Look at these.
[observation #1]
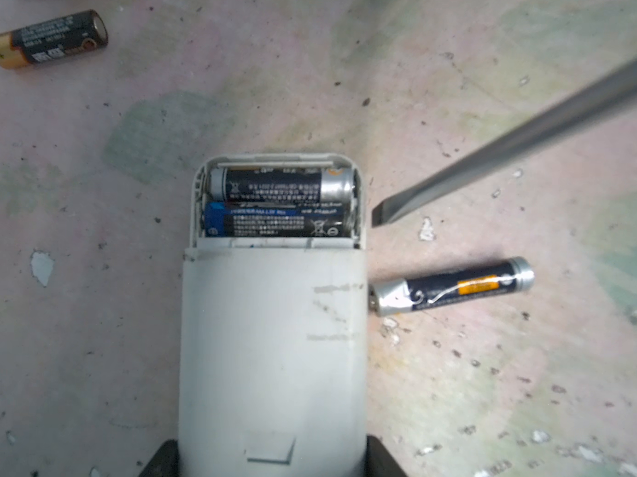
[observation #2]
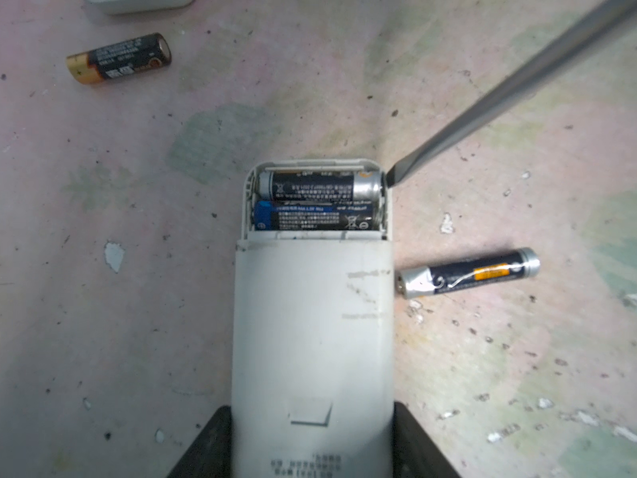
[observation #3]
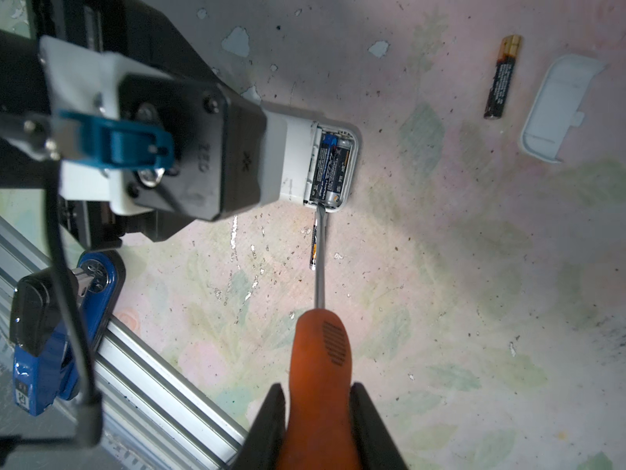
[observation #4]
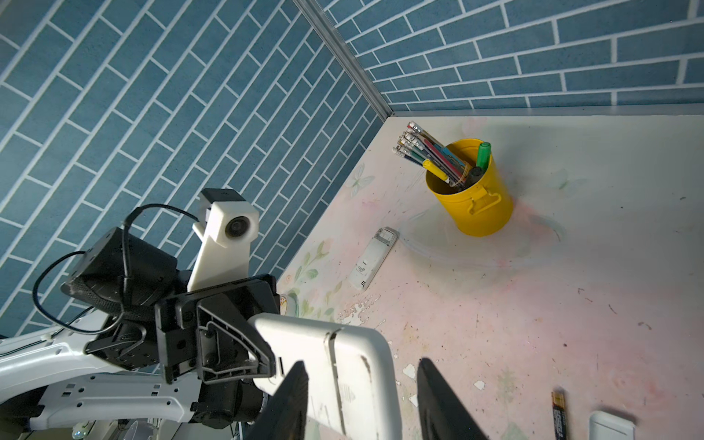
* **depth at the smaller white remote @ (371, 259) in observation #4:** 0.52 m
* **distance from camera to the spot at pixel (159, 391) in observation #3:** 0.26 m
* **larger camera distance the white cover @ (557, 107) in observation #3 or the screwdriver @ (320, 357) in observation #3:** the white cover
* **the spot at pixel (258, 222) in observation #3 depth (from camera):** 0.22 m
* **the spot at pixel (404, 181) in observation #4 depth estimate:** 0.59 m
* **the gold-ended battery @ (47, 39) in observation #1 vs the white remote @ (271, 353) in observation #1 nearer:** the white remote
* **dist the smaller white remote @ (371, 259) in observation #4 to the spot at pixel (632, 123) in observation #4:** 0.44 m
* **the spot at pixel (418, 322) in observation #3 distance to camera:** 0.21 m
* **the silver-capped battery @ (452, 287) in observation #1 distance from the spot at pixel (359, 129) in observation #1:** 0.06 m
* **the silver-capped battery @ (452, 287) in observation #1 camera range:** 0.10 m
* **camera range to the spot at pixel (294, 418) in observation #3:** 0.07 m
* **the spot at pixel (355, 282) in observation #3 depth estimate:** 0.21 m
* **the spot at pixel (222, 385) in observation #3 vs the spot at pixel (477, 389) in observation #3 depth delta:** 0.03 m
